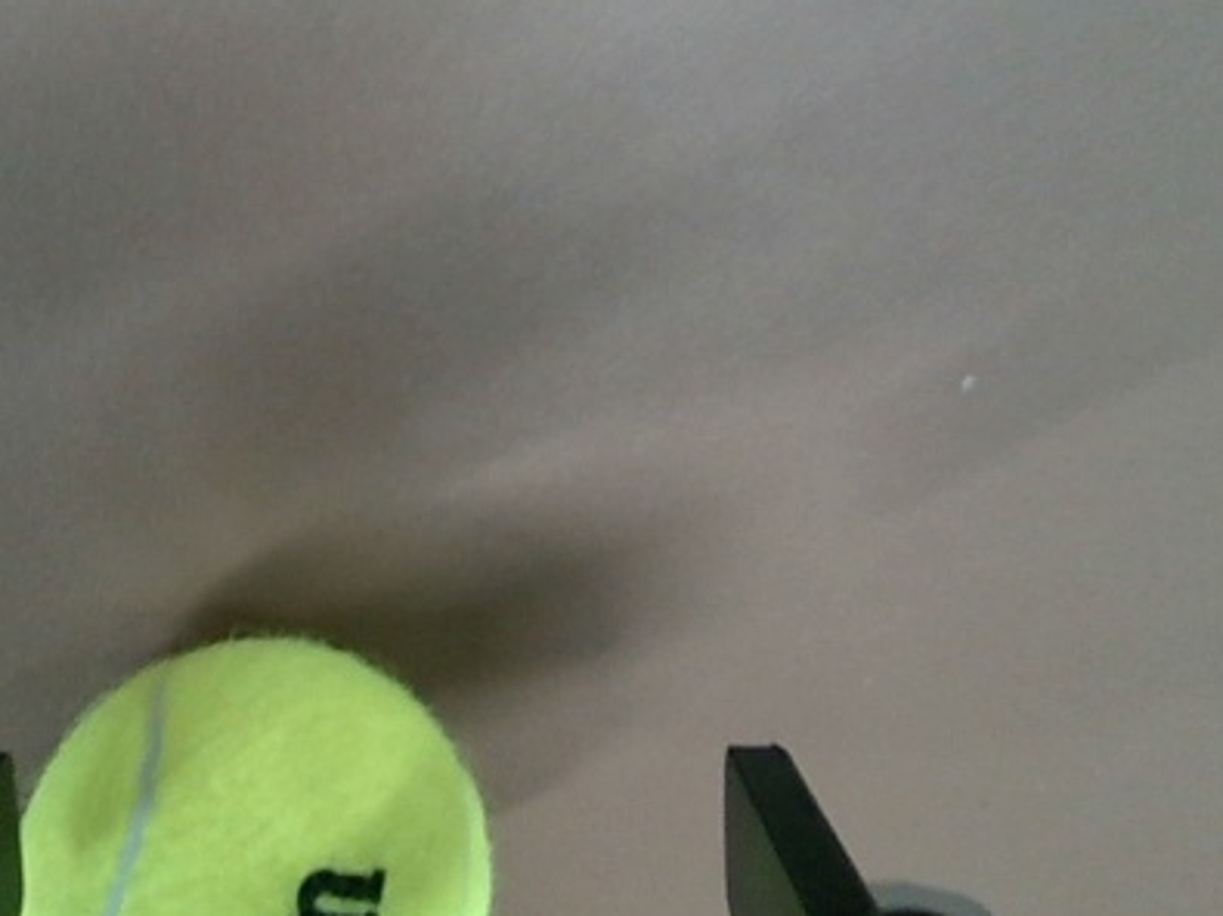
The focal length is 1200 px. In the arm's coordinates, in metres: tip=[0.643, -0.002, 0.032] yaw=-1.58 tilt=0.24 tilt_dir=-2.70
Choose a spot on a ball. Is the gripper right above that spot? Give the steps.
Ball: at (255, 852)
Spot straight below the gripper: (374, 771)
Offset right in the image ≈ -0.015 m
Offset up in the image ≈ 0.001 m
Image right, in the arm's axes = (cos(yaw), sin(yaw)) = (cos(-1.58), sin(-1.58)) = (-0.009, -1.000)
Image up, in the arm's axes = (-sin(yaw), cos(yaw)) = (1.000, -0.009)
Move = offset right × image right + offset up × image up = -0.015 × (-0.009, -1.000) + 0.001 × (1.000, -0.009) = (0.001, 0.015) m
New position = tip + move = (0.643, -0.002) + (0.001, 0.015) = (0.644, 0.013) m
Length of the move = √(0.001² + 0.015²) = 0.015 m
Lined up (within 0.02 m)? 0.015 < 0.02, so yes
